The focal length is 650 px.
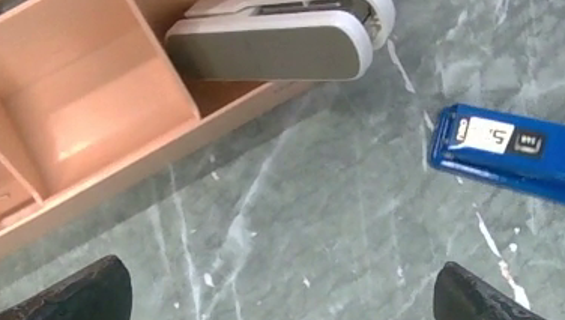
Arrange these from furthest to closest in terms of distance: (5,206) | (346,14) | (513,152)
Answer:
(5,206) → (513,152) → (346,14)

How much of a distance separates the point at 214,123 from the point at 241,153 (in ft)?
0.112

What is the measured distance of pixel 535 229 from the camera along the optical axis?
12.67 inches

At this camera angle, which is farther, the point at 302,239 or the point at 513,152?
the point at 302,239

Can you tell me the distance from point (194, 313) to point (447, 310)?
210mm

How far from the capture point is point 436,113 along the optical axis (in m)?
0.332

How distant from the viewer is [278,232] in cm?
32.6

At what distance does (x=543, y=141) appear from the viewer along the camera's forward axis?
0.935 feet

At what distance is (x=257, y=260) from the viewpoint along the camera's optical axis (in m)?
0.324

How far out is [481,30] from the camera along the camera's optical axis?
0.338m

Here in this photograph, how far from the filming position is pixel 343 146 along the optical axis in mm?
331

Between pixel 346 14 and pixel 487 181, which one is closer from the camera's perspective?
pixel 346 14

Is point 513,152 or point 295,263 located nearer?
point 513,152

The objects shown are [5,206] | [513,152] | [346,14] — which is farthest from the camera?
[5,206]

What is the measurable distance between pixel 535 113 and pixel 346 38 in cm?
13.4

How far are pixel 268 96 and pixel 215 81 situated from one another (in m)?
0.033

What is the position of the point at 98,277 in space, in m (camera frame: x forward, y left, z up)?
(0.127, 0.036, -0.023)

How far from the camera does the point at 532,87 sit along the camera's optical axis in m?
0.333

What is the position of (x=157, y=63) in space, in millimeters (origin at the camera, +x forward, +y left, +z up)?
(312, 59, 45)

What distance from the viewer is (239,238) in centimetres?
32.6

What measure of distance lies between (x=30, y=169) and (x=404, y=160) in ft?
0.588

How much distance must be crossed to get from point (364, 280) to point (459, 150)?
79 millimetres

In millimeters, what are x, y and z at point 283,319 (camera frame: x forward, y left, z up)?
(320, -1, -79)
